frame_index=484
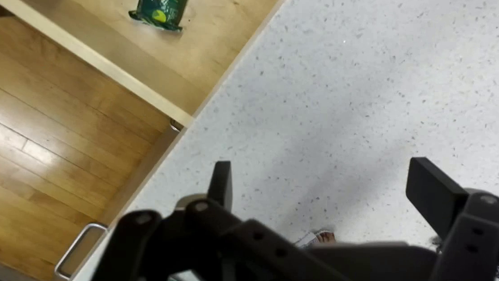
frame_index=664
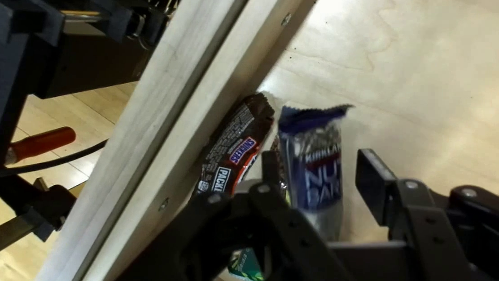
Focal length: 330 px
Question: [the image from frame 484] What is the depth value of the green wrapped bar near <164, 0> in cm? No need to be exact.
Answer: Looks like 33 centimeters.

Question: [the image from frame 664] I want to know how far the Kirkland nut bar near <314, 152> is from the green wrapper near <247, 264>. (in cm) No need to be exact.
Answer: approx 16 centimeters

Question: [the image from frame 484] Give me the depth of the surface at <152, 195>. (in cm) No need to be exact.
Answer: Its depth is about 27 centimeters.

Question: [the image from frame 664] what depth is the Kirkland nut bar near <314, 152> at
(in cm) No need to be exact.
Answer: I'd estimate 15 centimeters.

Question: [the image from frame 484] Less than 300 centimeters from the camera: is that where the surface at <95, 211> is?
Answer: Yes.

